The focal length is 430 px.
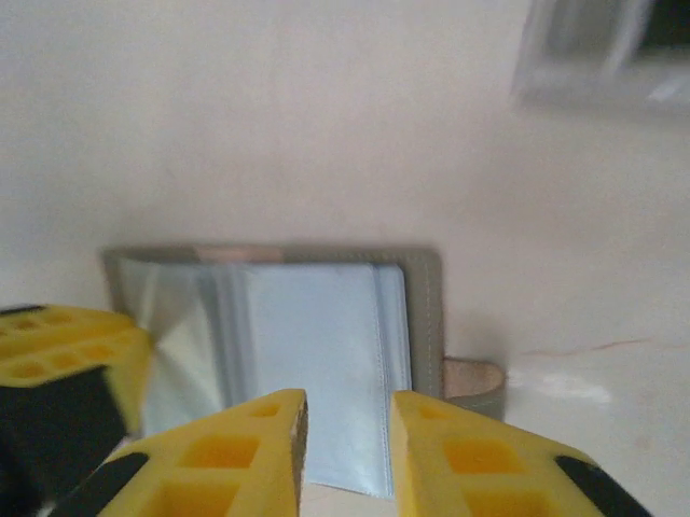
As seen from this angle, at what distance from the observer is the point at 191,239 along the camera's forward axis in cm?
18.2

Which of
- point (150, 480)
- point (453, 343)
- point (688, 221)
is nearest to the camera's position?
point (150, 480)

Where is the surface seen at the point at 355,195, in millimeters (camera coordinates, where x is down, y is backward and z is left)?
(-22, -150, -4)

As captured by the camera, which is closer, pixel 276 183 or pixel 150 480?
pixel 150 480

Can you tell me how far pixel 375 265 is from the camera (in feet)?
0.503

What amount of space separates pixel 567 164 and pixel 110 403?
0.180 m

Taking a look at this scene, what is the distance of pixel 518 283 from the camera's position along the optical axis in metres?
0.136

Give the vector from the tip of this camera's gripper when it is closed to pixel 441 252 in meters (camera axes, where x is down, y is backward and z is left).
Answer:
(-0.036, -0.049, -0.032)

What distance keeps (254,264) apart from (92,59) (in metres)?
0.112

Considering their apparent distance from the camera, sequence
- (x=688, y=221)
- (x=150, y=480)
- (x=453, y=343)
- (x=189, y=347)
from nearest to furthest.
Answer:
(x=150, y=480) < (x=688, y=221) < (x=453, y=343) < (x=189, y=347)

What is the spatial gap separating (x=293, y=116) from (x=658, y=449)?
0.533ft

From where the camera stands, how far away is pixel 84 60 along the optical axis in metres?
0.180

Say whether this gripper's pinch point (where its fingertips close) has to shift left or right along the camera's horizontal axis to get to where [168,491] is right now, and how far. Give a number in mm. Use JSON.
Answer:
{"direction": "left", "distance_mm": 26}

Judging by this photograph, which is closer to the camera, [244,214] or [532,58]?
[532,58]

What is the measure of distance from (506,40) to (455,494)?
0.390ft

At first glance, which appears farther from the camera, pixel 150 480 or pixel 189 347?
pixel 189 347

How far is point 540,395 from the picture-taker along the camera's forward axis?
14.2cm

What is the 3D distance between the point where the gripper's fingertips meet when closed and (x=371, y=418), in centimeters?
7.9

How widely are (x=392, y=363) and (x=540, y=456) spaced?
0.097 m

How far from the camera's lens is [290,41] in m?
0.144

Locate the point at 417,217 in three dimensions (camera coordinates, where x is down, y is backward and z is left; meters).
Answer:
(-0.014, -0.143, -0.025)

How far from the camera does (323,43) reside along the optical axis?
14.0 centimetres

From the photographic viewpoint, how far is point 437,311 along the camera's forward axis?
5.86 inches

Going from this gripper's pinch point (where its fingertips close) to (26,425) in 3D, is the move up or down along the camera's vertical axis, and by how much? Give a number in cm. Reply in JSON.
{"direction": "down", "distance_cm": 2.0}

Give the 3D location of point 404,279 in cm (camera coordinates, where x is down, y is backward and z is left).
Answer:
(0.7, -15.0, -2.2)

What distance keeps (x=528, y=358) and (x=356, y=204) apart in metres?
0.078

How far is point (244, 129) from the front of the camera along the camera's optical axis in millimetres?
160
